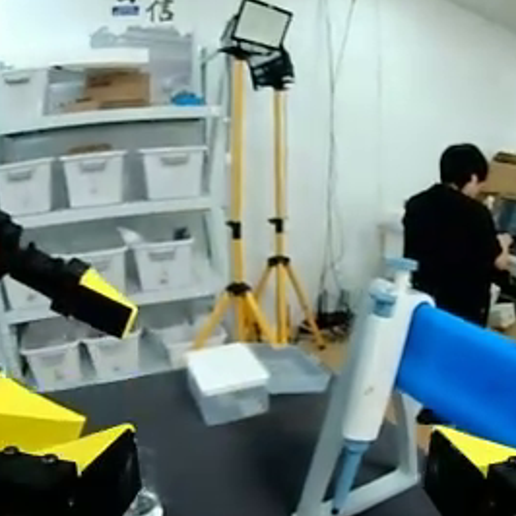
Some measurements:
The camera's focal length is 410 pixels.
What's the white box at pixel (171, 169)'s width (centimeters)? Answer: approximately 26 cm
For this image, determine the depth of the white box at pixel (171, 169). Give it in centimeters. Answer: approximately 171 cm
